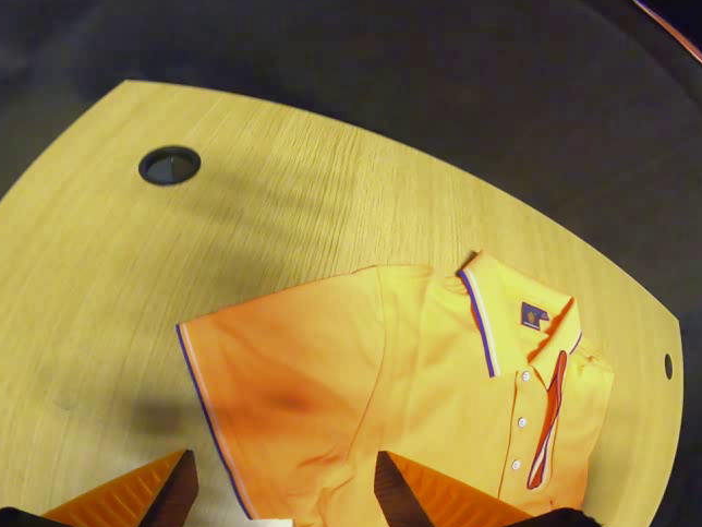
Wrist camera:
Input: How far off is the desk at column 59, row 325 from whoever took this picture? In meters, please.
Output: Its depth is about 0.173 meters.
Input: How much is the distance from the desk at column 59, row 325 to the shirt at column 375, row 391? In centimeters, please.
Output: Close to 23.3 centimeters.
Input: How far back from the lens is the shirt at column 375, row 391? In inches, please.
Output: It's roughly 9.2 inches from the lens.
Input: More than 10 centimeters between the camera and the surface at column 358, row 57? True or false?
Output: true
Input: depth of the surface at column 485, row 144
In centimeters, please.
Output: The depth is 37.4 centimeters.
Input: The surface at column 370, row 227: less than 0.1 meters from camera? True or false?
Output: false
